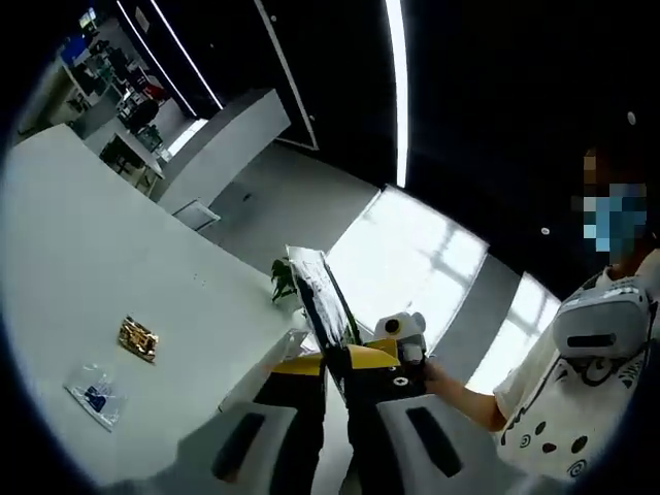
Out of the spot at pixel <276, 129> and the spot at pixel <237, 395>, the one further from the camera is the spot at pixel <276, 129>.
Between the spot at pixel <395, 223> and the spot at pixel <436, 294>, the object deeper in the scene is the spot at pixel <395, 223>.
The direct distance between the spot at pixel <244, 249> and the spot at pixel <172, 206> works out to 119 centimetres.
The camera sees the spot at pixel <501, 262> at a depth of 225 centimetres.
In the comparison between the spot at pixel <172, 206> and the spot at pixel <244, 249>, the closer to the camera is the spot at pixel <172, 206>.
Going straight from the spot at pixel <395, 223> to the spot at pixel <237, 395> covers 277 centimetres.
